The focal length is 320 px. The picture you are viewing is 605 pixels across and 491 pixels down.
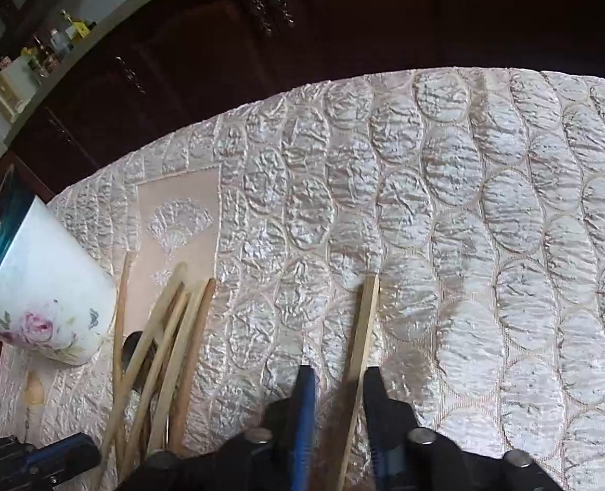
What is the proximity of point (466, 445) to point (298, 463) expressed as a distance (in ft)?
0.244

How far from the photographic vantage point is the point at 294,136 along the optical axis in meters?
0.195

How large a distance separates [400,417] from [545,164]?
5.77 inches

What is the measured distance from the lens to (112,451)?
6.00 inches

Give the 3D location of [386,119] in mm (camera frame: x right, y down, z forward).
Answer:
(46, -74, 170)

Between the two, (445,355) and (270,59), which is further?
(270,59)

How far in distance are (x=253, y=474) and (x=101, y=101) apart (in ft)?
3.547

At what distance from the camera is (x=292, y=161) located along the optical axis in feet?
0.636

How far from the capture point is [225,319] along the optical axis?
0.179 meters

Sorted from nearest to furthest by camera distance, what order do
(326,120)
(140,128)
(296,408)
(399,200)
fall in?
(296,408), (399,200), (326,120), (140,128)

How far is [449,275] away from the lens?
0.140 meters

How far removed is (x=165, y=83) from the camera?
2.446 ft

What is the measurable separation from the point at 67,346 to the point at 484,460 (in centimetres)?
27.4

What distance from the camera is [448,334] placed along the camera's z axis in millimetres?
126

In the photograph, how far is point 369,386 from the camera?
0.324 feet

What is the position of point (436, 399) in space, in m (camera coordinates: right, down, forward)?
(0.055, 0.062, 0.112)

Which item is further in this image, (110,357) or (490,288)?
(110,357)

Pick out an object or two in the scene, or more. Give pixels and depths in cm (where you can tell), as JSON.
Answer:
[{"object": "cloth-covered table", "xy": [513, 237], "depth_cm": 13.2}, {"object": "cup", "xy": [44, 309]}, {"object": "single chopstick", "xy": [365, 320], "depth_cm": 14.6}]
